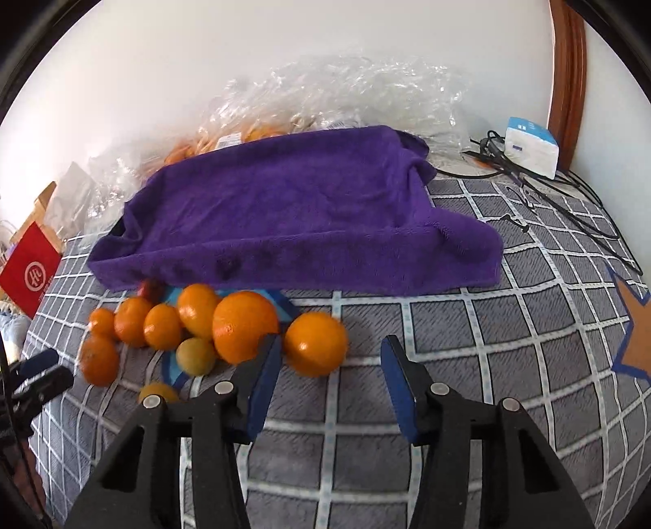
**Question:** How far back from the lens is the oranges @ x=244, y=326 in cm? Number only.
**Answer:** 11.8

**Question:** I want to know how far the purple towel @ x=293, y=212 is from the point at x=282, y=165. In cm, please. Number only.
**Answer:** 11.0

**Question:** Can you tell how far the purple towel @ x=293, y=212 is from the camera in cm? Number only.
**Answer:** 21.5

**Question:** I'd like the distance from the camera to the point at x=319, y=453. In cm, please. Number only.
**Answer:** 9.9

